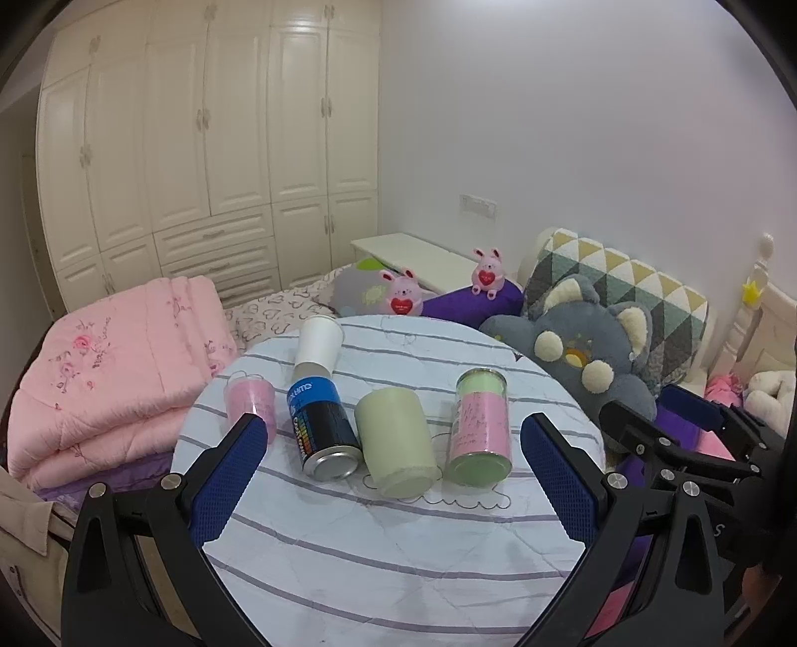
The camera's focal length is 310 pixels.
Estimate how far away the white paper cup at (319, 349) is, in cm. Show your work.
True size ≈ 6.0 cm
Edges: (298, 346), (338, 353)
Size in the image = √((338 - 298)² + (353 - 346)²) = 41 px
Depth = focal length × true size / size in the image = 310 × 6.0 / 41 = 45.4 cm
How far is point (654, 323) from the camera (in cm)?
66.1
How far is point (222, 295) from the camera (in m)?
1.799
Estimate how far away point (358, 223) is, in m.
2.150
